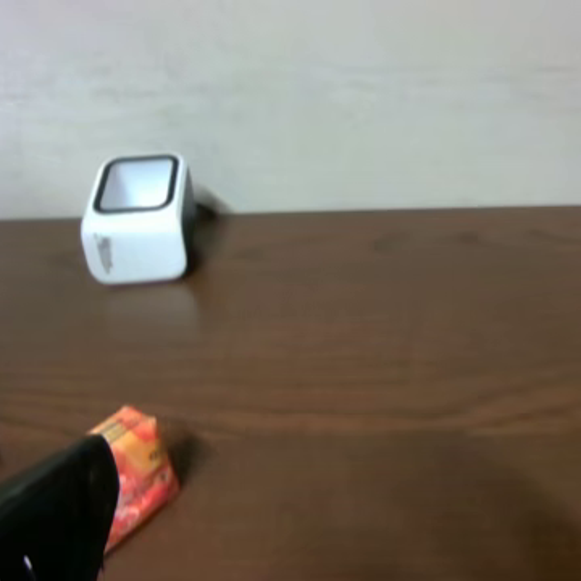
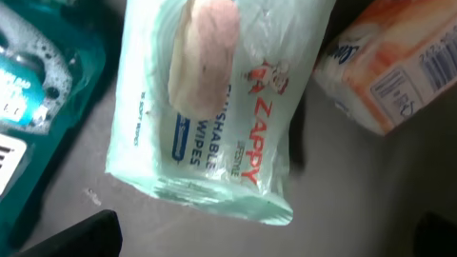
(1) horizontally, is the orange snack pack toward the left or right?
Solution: right
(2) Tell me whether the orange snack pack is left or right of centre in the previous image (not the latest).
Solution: left
